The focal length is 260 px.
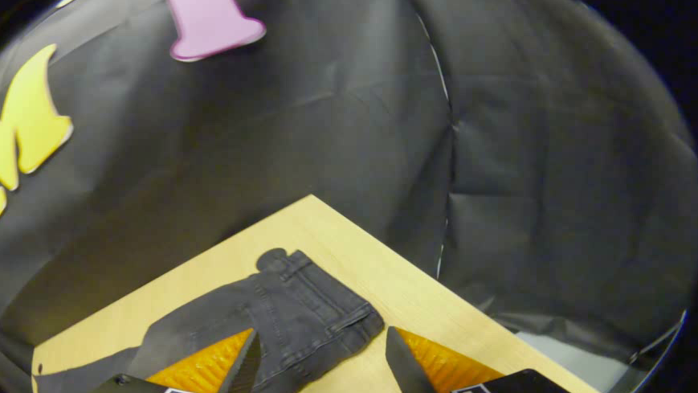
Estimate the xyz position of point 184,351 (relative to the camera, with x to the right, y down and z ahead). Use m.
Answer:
(-0.183, 0.193, 0.197)

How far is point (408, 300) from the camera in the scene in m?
0.241

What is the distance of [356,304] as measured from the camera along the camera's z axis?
0.241 metres

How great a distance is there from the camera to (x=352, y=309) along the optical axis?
0.779 ft

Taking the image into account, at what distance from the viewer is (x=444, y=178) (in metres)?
0.643

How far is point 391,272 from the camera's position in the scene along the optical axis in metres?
0.283

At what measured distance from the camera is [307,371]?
7.06 inches

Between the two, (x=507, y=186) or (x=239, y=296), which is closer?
(x=239, y=296)

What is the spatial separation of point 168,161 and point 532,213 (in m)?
0.821

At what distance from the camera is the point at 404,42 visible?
1.625 feet

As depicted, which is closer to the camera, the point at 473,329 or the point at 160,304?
the point at 473,329

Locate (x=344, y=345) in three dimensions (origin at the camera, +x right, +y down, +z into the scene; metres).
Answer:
(0.000, 0.152, 0.199)

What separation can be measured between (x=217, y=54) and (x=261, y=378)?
0.530 metres

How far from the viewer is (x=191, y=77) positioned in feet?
1.101

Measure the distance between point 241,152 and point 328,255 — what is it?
0.266m

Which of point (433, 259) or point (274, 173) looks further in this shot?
point (433, 259)

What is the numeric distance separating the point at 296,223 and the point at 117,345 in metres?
0.422
